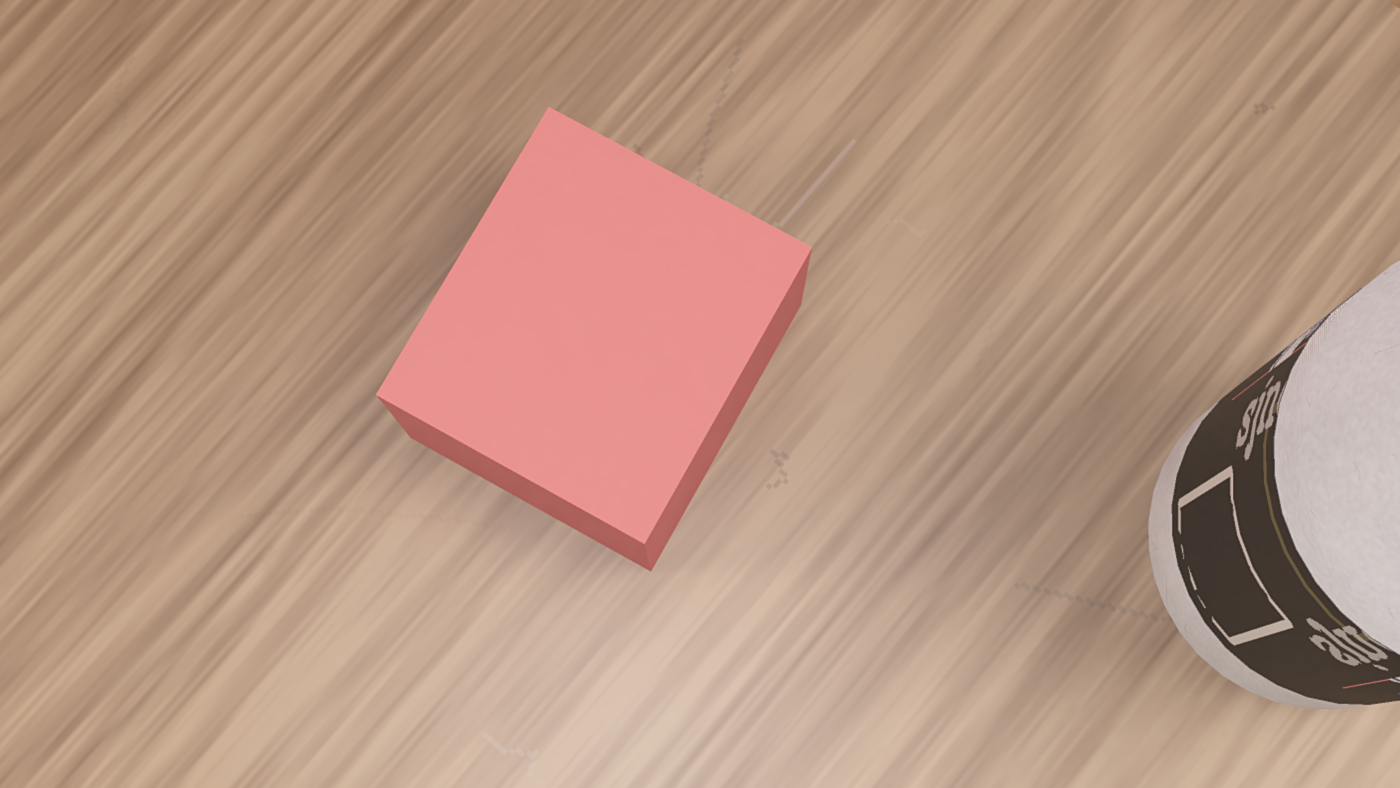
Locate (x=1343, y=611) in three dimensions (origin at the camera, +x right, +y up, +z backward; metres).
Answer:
(0.070, -0.024, -0.220)

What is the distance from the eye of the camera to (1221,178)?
29.9 cm

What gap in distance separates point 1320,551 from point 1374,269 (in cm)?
9.3

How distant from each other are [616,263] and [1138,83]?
0.295 feet

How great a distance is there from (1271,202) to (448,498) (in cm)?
12.8

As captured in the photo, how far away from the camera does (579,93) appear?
30.2 cm

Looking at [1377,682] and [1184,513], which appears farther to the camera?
[1184,513]

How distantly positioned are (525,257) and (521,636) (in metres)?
0.056

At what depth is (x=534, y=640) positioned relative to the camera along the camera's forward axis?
0.285 m

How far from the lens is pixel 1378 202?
0.298 metres

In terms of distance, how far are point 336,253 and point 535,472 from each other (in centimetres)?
5.9

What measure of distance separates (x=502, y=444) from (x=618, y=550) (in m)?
0.032

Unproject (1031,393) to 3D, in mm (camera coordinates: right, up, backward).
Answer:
(48, 0, -292)

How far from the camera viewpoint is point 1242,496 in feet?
0.778

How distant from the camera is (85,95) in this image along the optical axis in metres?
0.302

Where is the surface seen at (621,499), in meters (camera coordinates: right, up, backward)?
(-0.010, -0.013, -0.258)

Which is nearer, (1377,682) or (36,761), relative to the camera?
(1377,682)

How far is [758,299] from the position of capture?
0.263m

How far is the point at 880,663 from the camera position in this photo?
28.5 cm

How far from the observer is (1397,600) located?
208 mm
